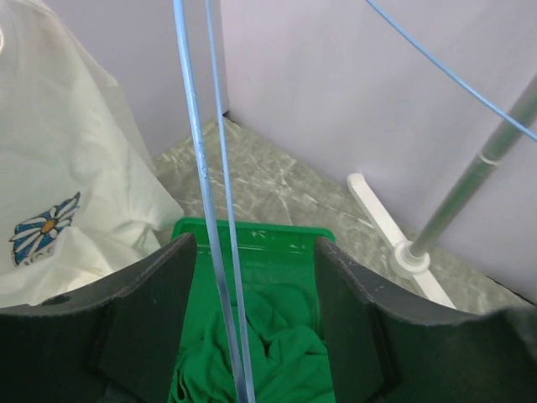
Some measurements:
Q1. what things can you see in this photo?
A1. gripper fingers, a container, cloths, thin rods or lines, a rack leg, floor and walls

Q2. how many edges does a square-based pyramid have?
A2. eight

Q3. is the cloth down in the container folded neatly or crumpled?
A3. crumpled

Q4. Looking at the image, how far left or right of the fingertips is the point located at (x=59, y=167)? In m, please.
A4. Left 0.205 meters

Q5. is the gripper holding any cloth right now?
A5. no, its fingers are apart with no cloth between them

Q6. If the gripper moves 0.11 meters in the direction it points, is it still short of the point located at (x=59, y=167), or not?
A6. Yep

